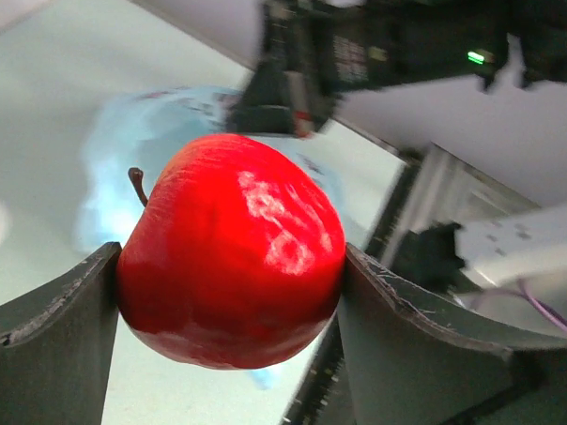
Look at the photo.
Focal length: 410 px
Question: Imagine the robot picked up the light-blue plastic bag located at 148,122 and placed it at the glossy red fruit located at 231,263. Would it have moved the object closer to the camera or farther from the camera? Format: JSON
Answer: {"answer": "closer"}

Question: Up or down in the image: which way must the light-blue plastic bag located at 148,122 move to reach the glossy red fruit located at 231,263? Format: JSON
Answer: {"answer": "down"}

Question: if the fingers only open to 6 inches, is the glossy red fruit located at 231,263 too wide for them? Format: JSON
Answer: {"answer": false}

Question: Holding the camera still, in which sideways direction must the light-blue plastic bag located at 148,122 be moved to be centred in the image? Format: JSON
Answer: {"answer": "right"}

